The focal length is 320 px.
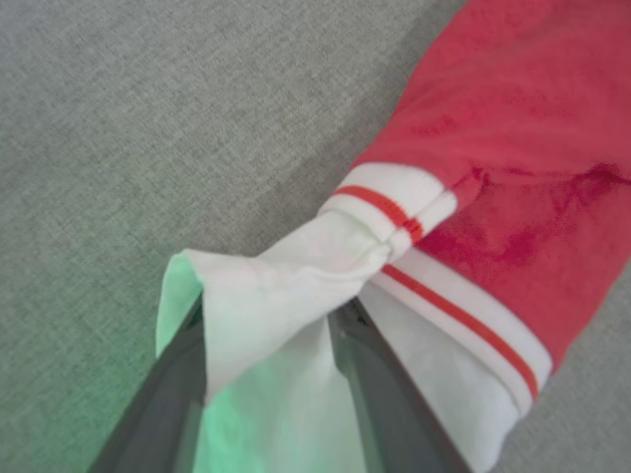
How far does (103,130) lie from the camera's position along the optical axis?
110 millimetres

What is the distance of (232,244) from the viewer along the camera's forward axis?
0.112 m

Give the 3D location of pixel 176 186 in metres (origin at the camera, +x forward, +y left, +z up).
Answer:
(0.112, 0.050, 0.018)

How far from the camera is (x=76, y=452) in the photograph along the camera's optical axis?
0.097m

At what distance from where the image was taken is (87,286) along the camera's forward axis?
0.103 meters

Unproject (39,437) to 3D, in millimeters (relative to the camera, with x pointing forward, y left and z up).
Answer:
(96, 90, -67)

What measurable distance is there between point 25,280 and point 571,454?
8.40 inches

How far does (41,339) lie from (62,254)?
2.9 centimetres

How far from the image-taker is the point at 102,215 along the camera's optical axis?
106 mm

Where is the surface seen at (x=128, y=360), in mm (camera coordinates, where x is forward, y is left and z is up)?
(102, 62, -41)

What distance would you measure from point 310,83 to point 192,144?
0.168 feet

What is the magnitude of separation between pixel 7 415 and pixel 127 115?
111 millimetres

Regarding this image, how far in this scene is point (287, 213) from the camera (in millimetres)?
116

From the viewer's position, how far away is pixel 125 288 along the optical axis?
10.5cm

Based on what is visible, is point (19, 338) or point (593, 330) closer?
point (19, 338)

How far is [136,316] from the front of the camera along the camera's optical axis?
104mm

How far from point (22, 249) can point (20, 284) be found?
1.2 cm

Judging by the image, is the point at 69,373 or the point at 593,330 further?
the point at 593,330

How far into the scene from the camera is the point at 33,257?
0.331 feet

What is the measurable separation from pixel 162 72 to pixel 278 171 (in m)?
0.059
